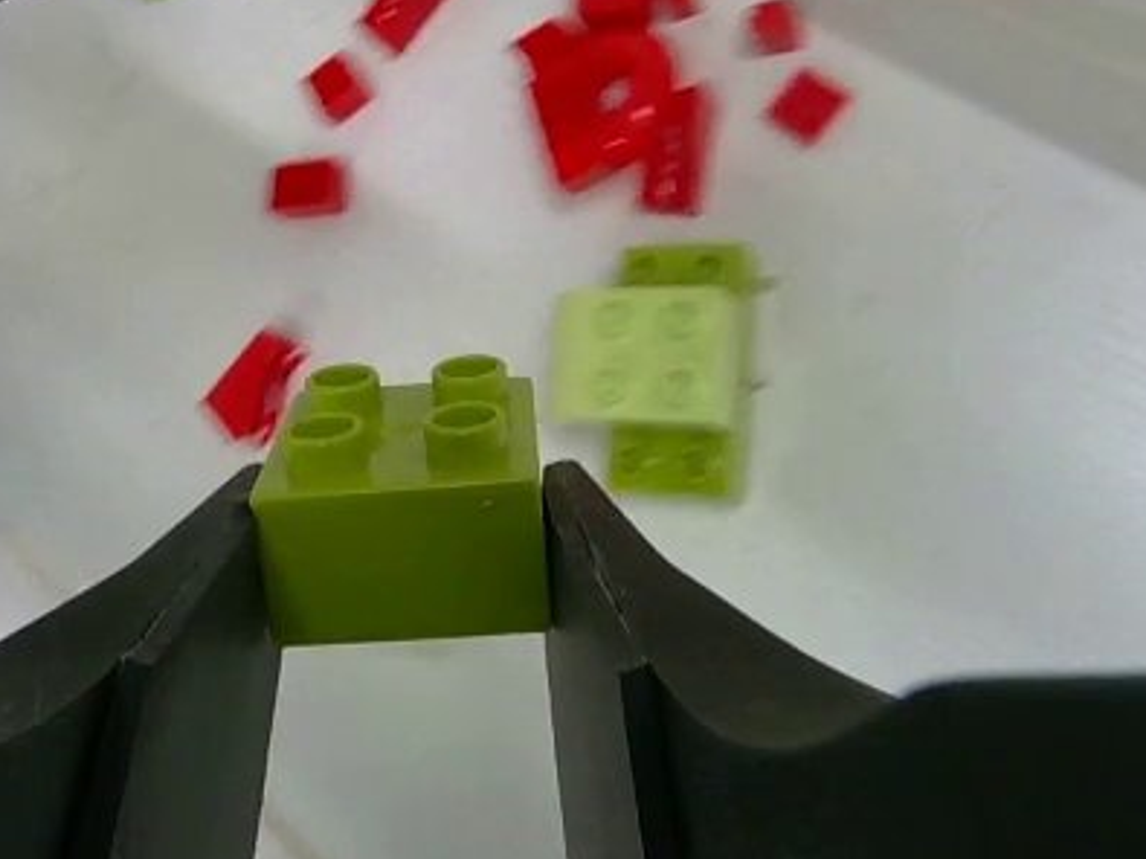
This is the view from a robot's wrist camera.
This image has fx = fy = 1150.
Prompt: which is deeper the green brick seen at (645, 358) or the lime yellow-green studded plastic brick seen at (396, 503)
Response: the green brick

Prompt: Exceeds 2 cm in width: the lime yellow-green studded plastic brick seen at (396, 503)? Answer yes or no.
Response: yes

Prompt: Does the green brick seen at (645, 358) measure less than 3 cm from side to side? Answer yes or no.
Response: no

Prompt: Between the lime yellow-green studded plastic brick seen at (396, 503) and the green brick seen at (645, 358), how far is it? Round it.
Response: 6 in

